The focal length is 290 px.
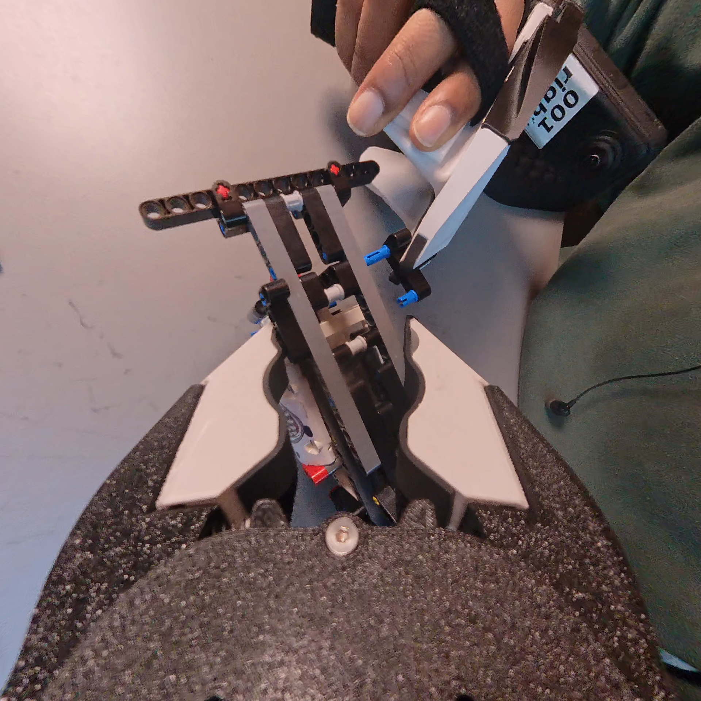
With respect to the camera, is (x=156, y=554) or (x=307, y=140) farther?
(x=307, y=140)

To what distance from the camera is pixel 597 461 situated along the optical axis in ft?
0.785

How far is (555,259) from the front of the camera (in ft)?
1.025

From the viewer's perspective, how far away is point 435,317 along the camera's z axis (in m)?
0.235

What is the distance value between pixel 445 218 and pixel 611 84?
0.462 ft

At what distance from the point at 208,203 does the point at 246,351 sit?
5.4 cm

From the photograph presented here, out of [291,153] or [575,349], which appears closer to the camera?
[291,153]

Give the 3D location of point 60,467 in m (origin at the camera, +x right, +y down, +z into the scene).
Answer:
(-0.130, 0.052, 0.132)

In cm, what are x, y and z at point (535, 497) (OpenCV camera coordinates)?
(3.9, 3.1, 6.2)

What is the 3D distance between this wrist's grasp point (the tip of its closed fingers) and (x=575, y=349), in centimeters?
22.7

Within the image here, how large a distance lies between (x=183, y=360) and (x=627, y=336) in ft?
1.042

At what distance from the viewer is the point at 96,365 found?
13.9 cm

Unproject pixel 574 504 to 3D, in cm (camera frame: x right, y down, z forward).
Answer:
(4.7, 3.2, 6.1)

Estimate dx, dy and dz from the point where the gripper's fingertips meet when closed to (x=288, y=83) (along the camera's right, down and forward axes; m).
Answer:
(-0.039, -0.156, 0.034)

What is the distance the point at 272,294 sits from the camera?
0.106 m

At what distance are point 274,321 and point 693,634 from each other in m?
0.318

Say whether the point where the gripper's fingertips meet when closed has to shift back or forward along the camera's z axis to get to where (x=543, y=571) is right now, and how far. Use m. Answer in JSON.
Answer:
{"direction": "back", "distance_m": 0.101}

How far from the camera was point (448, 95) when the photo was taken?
11.6 cm

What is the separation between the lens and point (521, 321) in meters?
0.284

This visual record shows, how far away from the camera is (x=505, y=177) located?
25.4cm

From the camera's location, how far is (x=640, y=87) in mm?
250

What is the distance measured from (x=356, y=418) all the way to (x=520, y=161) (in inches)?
11.00

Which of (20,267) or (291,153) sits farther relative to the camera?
(291,153)

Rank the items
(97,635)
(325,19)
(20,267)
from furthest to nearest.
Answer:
1. (325,19)
2. (20,267)
3. (97,635)

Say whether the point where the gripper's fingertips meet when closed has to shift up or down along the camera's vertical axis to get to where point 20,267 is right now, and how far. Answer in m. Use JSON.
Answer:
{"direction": "up", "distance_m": 0.022}

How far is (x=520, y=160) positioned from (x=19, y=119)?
1.080 ft

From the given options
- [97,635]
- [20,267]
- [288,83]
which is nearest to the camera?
[97,635]
